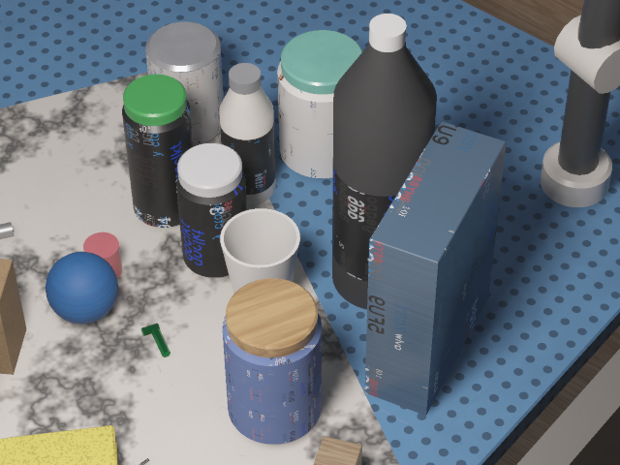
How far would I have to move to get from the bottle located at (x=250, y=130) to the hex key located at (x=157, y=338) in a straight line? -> 22 centimeters
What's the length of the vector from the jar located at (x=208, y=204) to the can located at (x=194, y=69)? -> 18 centimeters
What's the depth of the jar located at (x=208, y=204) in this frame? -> 152 centimeters
